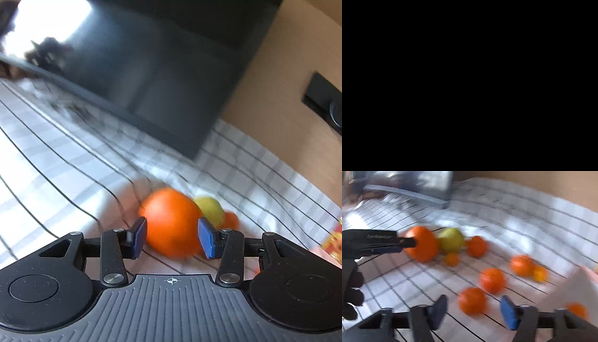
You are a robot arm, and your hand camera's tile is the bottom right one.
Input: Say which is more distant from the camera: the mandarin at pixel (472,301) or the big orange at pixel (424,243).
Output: The big orange.
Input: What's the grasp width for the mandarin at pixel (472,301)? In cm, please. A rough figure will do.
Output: 4cm.
